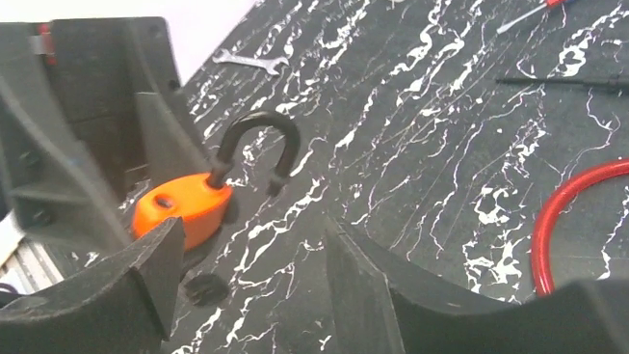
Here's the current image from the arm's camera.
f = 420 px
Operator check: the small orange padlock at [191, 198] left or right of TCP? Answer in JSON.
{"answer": "left"}

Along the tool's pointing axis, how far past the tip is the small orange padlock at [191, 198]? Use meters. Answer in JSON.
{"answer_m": 0.021}

